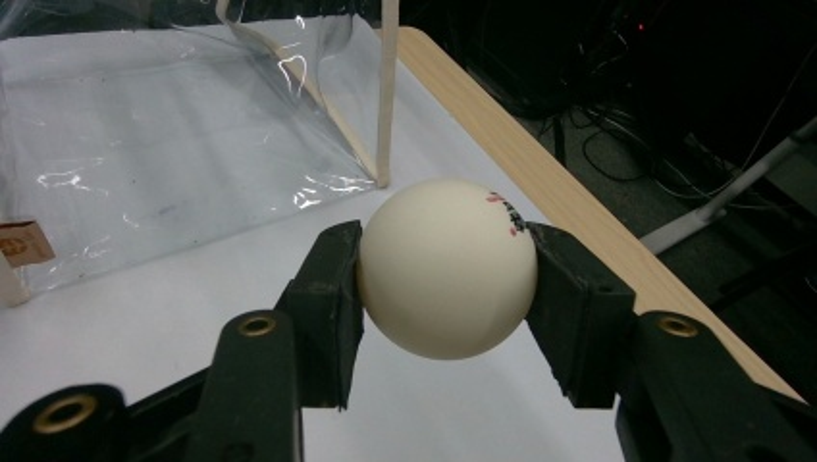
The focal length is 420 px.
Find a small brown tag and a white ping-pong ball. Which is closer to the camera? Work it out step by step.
Small brown tag: pixel (26, 249), depth ≈ 21.2 cm
White ping-pong ball: pixel (446, 264), depth ≈ 7.9 cm
Depths: 7.9 < 21.2
Closer: white ping-pong ball
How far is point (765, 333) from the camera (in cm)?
118.6
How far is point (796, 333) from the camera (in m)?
1.21
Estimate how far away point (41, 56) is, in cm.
35.1
